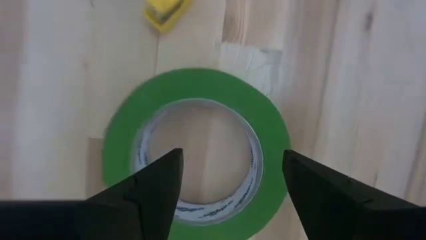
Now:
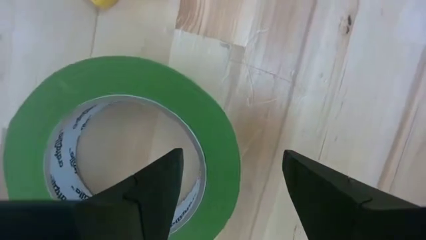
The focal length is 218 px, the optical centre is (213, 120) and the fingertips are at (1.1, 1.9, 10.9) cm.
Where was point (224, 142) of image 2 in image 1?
[276, 129]
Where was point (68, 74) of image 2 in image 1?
[147, 87]
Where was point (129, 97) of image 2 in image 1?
[194, 100]
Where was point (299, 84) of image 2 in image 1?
[330, 78]
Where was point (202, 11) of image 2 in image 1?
[243, 24]
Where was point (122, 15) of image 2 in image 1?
[178, 37]
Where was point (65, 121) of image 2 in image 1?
[145, 125]
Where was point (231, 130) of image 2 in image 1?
[280, 118]
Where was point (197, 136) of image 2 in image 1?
[252, 126]
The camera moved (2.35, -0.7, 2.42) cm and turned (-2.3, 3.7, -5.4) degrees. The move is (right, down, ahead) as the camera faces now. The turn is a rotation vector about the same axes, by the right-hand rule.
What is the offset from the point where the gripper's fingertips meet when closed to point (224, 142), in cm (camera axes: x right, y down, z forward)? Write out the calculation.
Same point in image 1: (276, 129)
Lens distortion: small
Without the rotation = (276, 129) rotated by (2.3, -3.7, 5.4) degrees = (260, 125)
Shift in x = 260 − 224 = 36 px
Pixels from centre = 260 − 213 = 47 px
Depth = (focal length × move right − pixels from centre × move ahead) / shift = (218 × 2.35 − 47 × 2.42) / 36 = (512.3 − 113.74) / 36 = 398.56 / 36 = 11.1 cm
Right of the camera = (x − centre x) × depth / focal length = (224 − 213) × 11.1 / 218 = 0.6 cm
Down from the camera = (y − centre y) × depth / focal length = (142 − 120) × 11.1 / 218 = 1.1 cm
Offset = (right, down, depth) − fingertips = (0.6, 1.1, 11.1) − (1.1, 1.9, 10.9) = (-0.5, -0.8, 0.2) cm
Between the fingers? yes
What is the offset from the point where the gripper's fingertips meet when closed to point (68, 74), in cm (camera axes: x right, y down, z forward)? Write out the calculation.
Same point in image 1: (147, 87)
Lens distortion: small
Without the rotation = (147, 87) rotated by (2.3, -3.7, 5.4) degrees = (135, 70)
Shift in x = 135 − 68 = 67 px
Pixels from centre = 135 − 213 = -78 px
Depth = (focal length × move right − pixels from centre × move ahead) / shift = (218 × 2.35 − (-78) × 2.42) / 67 = (512.3 − (-188.76)) / 67 = 701.06 / 67 = 10.5 cm
Right of the camera = (x − centre x) × depth / focal length = (68 − 213) × 10.5 / 218 = -7.0 cm
Down from the camera = (y − centre y) × depth / focal length = (74 − 120) × 10.5 / 218 = -2.2 cm
Offset = (right, down, depth) − fingertips = (-7.0, -2.2, 10.5) − (1.1, 1.9, 10.9) = (-8.1, -4.1, -0.4) cm
Between the fingers? no
